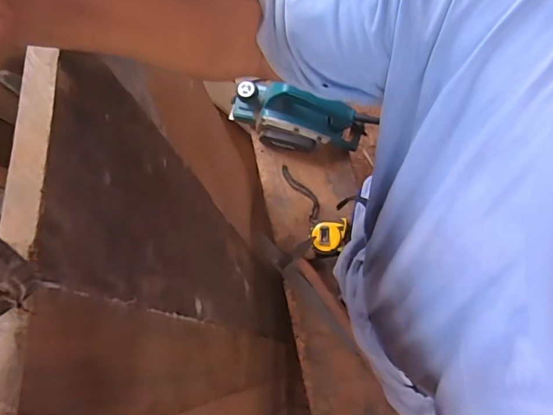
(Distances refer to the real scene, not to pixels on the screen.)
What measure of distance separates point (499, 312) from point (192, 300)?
0.323 m

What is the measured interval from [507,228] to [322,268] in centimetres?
61.6

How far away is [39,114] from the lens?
0.853ft

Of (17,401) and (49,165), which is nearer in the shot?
(17,401)

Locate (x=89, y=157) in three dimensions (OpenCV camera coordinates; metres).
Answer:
(-0.122, -0.033, 0.298)

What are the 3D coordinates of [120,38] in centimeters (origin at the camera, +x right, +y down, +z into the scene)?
(-8.6, -9.4, 24.8)

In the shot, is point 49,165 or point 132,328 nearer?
point 49,165

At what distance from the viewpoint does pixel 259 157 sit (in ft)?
3.000

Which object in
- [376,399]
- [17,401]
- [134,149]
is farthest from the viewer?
[376,399]

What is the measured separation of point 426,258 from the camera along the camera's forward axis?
12.55 inches

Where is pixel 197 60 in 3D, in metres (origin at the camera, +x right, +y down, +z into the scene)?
(-0.055, -0.102, 0.310)

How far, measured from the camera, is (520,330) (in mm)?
237

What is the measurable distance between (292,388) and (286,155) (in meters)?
0.685

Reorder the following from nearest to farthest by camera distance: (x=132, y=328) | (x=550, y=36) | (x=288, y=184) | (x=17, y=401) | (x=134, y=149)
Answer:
(x=550, y=36), (x=17, y=401), (x=132, y=328), (x=134, y=149), (x=288, y=184)

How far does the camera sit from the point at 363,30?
262mm

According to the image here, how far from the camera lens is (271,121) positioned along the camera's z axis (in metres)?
0.829

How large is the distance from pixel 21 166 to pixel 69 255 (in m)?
0.056

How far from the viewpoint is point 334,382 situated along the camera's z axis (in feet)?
2.630

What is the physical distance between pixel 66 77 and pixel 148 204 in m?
0.141

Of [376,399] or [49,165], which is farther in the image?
[376,399]

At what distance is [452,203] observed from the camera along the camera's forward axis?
273 mm

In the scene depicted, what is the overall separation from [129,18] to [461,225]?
0.743 ft

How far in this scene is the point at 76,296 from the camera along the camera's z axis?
0.270 m
